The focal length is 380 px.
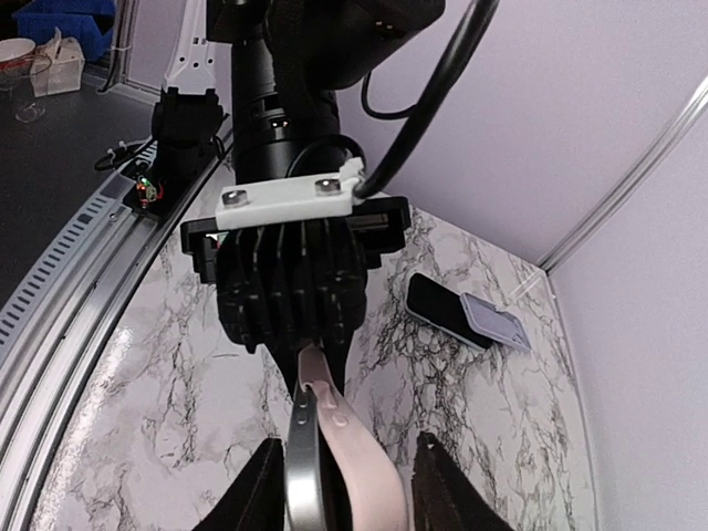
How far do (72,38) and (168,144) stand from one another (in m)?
0.46

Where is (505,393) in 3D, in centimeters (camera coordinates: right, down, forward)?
(23.6, 19.2, 50.8)

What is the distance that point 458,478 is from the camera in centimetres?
7.1

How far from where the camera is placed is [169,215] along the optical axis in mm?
466

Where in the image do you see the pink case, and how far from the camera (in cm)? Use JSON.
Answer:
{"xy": [365, 466], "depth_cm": 7.4}

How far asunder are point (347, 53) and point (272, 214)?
82mm

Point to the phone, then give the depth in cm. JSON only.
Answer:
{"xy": [445, 311], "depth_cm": 53.6}

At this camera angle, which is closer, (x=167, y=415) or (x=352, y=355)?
(x=167, y=415)

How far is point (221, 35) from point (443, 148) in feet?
1.84

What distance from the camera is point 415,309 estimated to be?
51.9cm

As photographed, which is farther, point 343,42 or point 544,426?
point 544,426

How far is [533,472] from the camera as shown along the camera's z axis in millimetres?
432

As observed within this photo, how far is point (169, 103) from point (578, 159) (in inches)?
28.26

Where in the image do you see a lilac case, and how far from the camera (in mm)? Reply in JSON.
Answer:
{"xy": [495, 322], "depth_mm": 573}

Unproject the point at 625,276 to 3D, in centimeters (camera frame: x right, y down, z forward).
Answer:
(53.9, 2.5, 59.6)

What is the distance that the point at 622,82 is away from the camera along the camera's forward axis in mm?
518

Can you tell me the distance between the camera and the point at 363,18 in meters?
0.11

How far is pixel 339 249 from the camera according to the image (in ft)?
0.28

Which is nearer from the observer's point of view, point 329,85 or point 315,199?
point 315,199

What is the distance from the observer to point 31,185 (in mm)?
395
